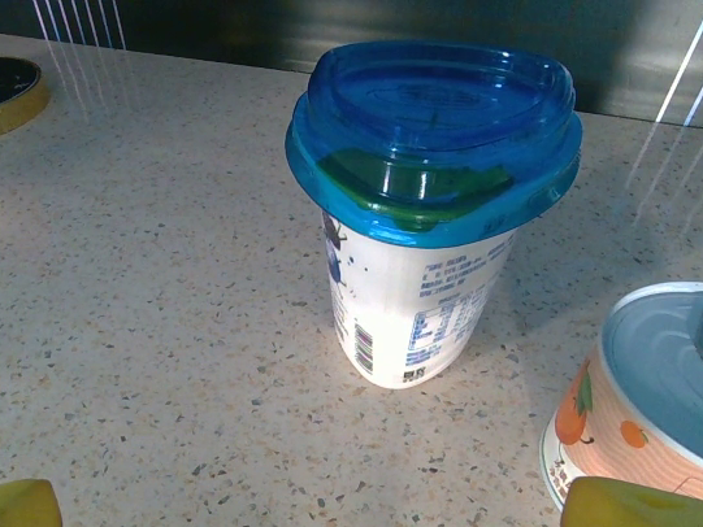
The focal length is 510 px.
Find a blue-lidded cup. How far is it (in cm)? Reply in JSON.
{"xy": [429, 214], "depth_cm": 13.3}
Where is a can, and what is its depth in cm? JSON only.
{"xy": [651, 390], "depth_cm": 13.8}
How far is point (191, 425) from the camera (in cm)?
20.5
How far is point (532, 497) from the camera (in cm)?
17.9
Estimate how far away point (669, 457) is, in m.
0.13
